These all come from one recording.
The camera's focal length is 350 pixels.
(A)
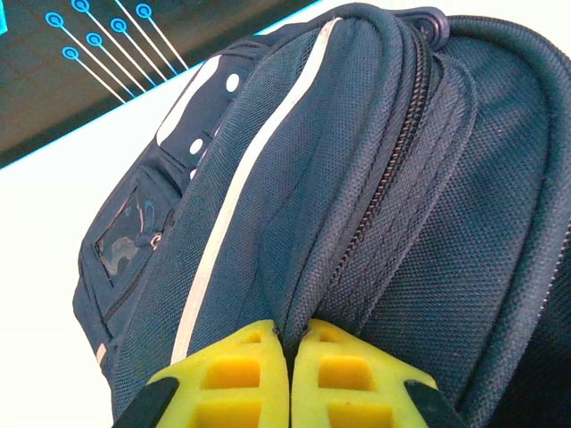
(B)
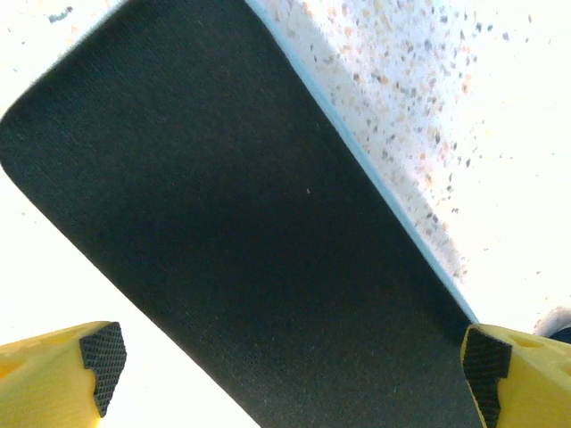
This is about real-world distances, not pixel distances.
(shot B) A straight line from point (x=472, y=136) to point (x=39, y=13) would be 16 centimetres long.
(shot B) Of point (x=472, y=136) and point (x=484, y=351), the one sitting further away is point (x=472, y=136).
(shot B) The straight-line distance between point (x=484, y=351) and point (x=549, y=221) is 10 centimetres.
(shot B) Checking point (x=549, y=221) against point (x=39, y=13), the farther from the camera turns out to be point (x=549, y=221).
